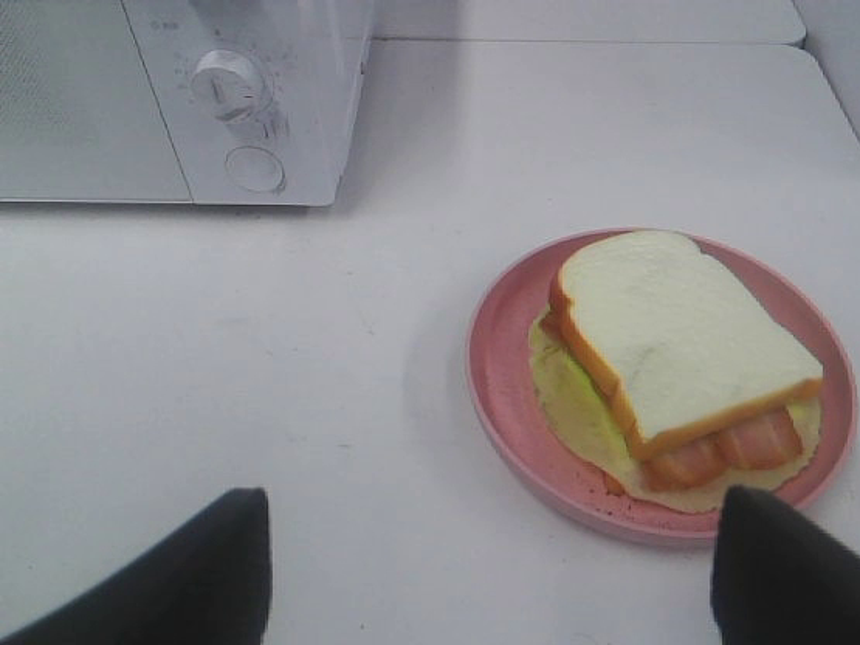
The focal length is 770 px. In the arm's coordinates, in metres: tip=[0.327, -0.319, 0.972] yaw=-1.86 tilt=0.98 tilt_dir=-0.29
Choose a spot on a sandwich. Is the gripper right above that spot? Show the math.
Sandwich: at (684, 349)
Where the gripper would land: below the picture
Error right in the picture: about 0.103 m
Error up in the picture: about 0.181 m
Picture right, in the arm's axes = (cos(yaw), sin(yaw)) = (cos(-1.86), sin(-1.86)) = (-0.285, -0.958)
Picture up, in the arm's axes = (-sin(yaw), cos(yaw)) = (0.958, -0.285)
Move = error right * picture right + error up * picture up = 0.103 * (-0.285, -0.958) + 0.181 * (0.958, -0.285) = (0.144, -0.150) m
Goal = tip + move = (0.327, -0.319) + (0.144, -0.150) = (0.471, -0.469) m
Distance to move = sqrt(0.144^2 + (-0.150)^2) = 0.208 m
Lined up (within 0.02 m)? 0.208 >= 0.02, so no
